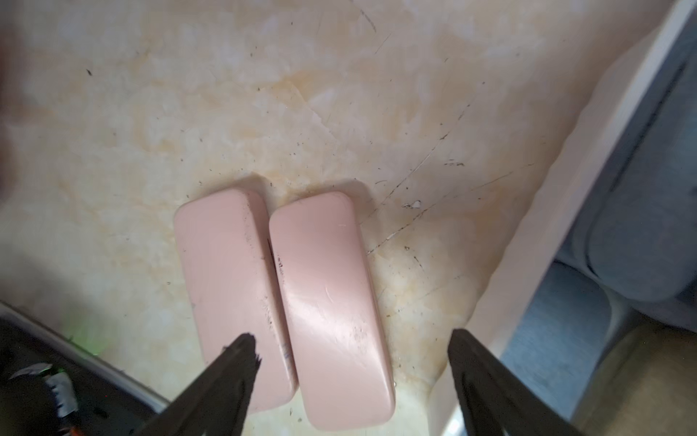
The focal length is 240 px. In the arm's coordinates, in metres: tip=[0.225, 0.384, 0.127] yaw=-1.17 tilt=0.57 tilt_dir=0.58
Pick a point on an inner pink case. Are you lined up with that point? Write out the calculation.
Inner pink case: pixel (331, 309)
Going straight down, the gripper lands at: (363, 300)
Offset right in the picture: about -0.024 m
Offset up in the picture: about -0.007 m
Picture right, in the arm's axes = (cos(yaw), sin(yaw)) = (cos(-1.17), sin(-1.17)) = (0.390, -0.921)
Picture up, in the arm's axes = (-sin(yaw), cos(yaw)) = (0.921, 0.390)
Move = offset right * picture right + offset up * picture up = -0.024 * (0.390, -0.921) + (-0.007) * (0.921, 0.390) = (-0.016, 0.019) m
Target = tip + move = (0.225, 0.384) + (-0.016, 0.019) = (0.209, 0.403) m
Length of the move = sqrt((-0.016)^2 + 0.019^2) = 0.025 m
Lined up (within 0.02 m)? 0.025 >= 0.02, so no
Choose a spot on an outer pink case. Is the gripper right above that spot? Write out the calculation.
Outer pink case: pixel (226, 286)
Going straight down, the gripper lands at: (363, 300)
Offset right in the picture: about -0.108 m
Offset up in the picture: about 0.007 m
Picture right, in the arm's axes = (cos(yaw), sin(yaw)) = (cos(-1.17), sin(-1.17)) = (0.390, -0.921)
Picture up, in the arm's axes = (-sin(yaw), cos(yaw)) = (0.921, 0.390)
Move = offset right * picture right + offset up * picture up = -0.108 * (0.390, -0.921) + 0.007 * (0.921, 0.390) = (-0.036, 0.102) m
Target = tip + move = (0.225, 0.384) + (-0.036, 0.102) = (0.189, 0.486) m
Length of the move = sqrt((-0.036)^2 + 0.102^2) = 0.108 m
Lined up (within 0.02 m)? 0.108 >= 0.02, so no
